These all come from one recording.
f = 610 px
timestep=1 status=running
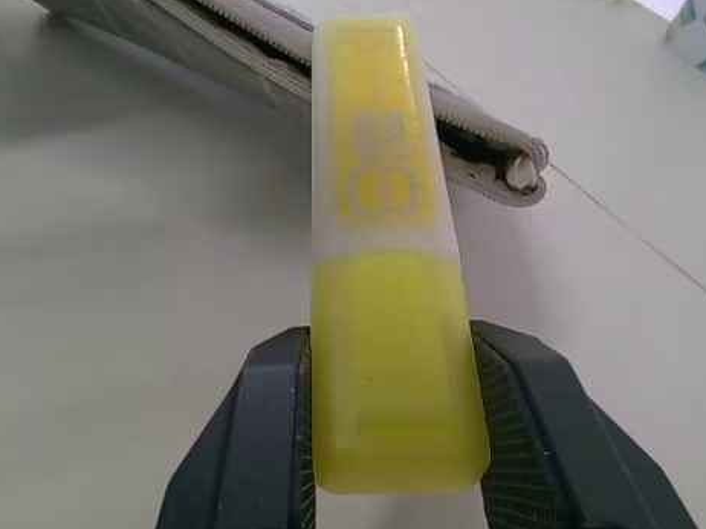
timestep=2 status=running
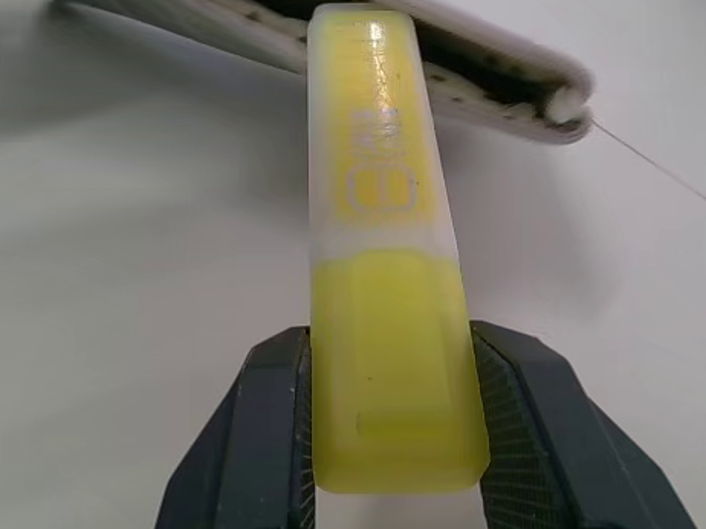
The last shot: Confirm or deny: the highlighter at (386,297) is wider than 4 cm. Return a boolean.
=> false
